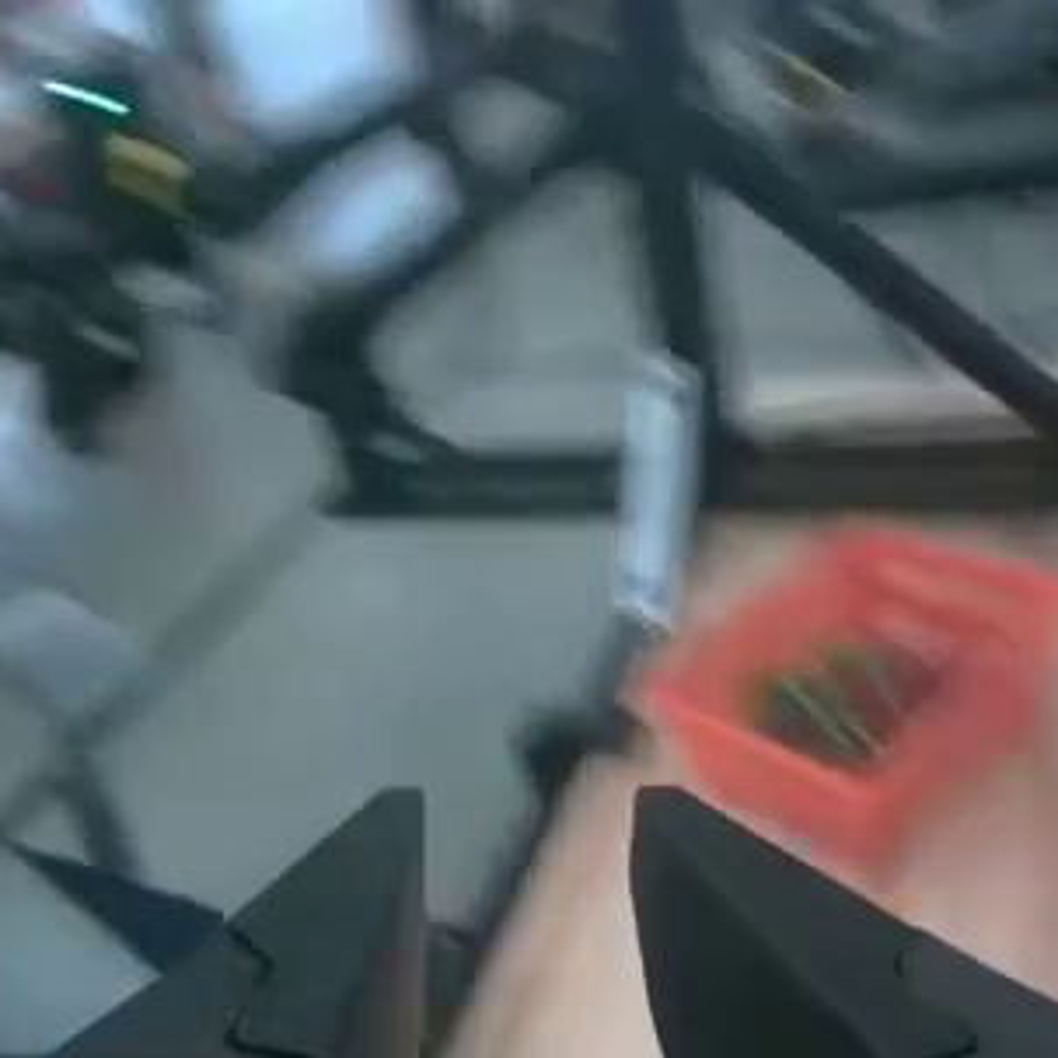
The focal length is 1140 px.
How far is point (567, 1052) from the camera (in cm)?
41.0
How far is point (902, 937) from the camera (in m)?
0.074
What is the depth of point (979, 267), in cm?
98.6
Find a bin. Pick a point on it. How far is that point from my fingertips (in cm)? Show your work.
Where the fingertips would meet: at (532, 831), depth: about 10.9 cm
Bin: at (975, 605), depth: about 49.6 cm
Forward = object depth - fingertip depth = 49.6 - 10.9 = 38.7 cm
Right of the fingertips: about 23.3 cm
Down from the fingertips: about -3.3 cm
Distance = sqrt(forward^2 + right^2 + down^2) = sqrt(38.7^2 + 23.3^2 + (-3.3)^2) = 45.3 cm
